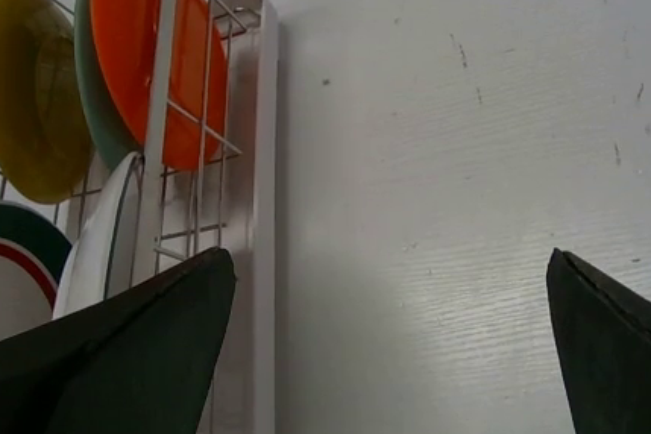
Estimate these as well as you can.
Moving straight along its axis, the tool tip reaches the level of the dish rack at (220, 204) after 19.2 centimetres.
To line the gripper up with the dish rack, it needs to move 13.9 centimetres left.
